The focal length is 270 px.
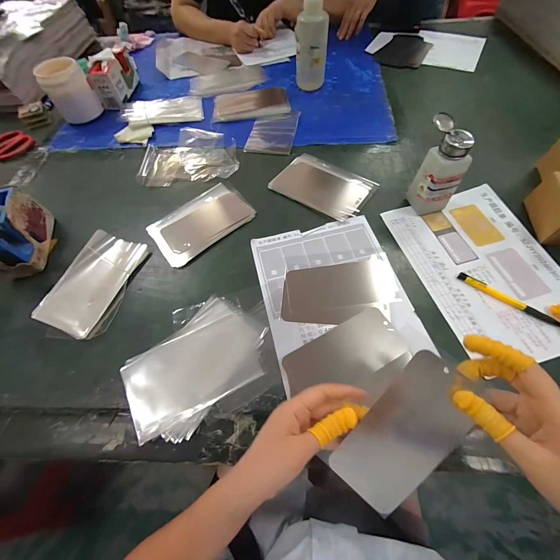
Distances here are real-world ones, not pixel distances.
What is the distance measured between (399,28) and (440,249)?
86.8 centimetres

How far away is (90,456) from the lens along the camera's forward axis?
0.33 metres

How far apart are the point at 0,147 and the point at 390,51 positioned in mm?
1044

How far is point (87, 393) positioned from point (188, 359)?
140mm

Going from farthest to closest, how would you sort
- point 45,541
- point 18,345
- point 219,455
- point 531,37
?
point 45,541
point 531,37
point 18,345
point 219,455

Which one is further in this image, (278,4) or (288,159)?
(278,4)

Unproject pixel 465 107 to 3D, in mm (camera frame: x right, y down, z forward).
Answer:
(430, -400, 622)

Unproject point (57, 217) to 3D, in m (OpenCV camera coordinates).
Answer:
(-0.435, -0.123, 0.524)

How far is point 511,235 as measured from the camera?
0.44 m

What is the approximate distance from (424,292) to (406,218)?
0.15m

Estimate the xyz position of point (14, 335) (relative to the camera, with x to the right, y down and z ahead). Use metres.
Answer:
(-0.403, 0.084, 0.407)

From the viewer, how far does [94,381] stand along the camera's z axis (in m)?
0.37

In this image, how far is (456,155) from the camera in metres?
0.39

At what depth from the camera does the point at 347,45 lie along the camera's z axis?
0.80 meters

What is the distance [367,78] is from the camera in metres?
0.69

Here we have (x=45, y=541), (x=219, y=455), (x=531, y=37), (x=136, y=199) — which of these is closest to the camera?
(x=219, y=455)

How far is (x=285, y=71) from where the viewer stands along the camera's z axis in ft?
2.42

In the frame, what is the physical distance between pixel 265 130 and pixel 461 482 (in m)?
1.23

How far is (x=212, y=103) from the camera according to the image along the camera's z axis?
2.202ft

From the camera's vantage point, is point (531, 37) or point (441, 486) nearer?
point (531, 37)

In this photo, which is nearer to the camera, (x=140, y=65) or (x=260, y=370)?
(x=260, y=370)

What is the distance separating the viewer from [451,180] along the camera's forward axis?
1.353 feet

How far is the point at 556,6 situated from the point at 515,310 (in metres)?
0.85
